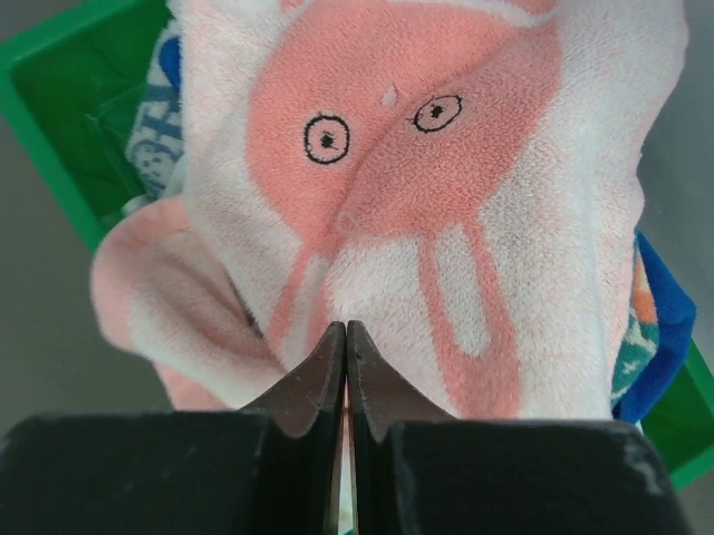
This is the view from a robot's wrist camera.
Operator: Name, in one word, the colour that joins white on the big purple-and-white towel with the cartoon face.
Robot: Pink
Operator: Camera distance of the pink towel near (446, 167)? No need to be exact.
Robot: 161 mm
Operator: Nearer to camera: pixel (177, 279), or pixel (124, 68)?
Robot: pixel (177, 279)
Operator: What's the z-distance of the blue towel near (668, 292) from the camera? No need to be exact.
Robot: 198 mm
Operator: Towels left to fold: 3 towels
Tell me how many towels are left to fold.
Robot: There are 3 towels left to fold.
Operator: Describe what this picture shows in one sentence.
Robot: A dark gripper points at a pink and white towel with a cartoon face, lying on top of other cloths in a green bin.
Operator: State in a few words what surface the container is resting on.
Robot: A plain grey surface
